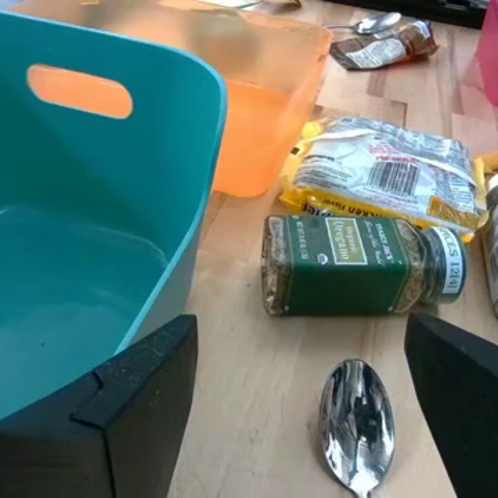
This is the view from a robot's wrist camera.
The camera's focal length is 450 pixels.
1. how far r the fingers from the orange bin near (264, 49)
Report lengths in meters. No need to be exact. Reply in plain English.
From the end effector fingertips to the orange bin near (264, 49) it is 0.38 metres.
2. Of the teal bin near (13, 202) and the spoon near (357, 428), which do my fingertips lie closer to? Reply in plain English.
Of the spoon near (357, 428) and the teal bin near (13, 202), the fingertips are closer to the spoon.
